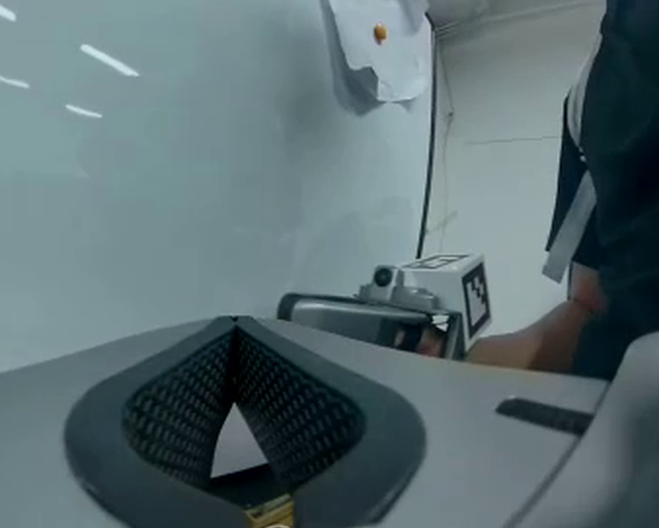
**Which is further into the scene, pixel [466, 69] or the paper sheet at [377, 41]?**
pixel [466, 69]

**Compute the depth of pixel [63, 18] in camera coordinates.**
9.1 cm

**Check: pixel [268, 41] nearer than 44 cm to camera?**
yes

**What's the distance from my viewpoint to pixel [420, 108]?**
52.0 cm

**How far is pixel [390, 341] from me, looking through this camera?**
23.5 cm

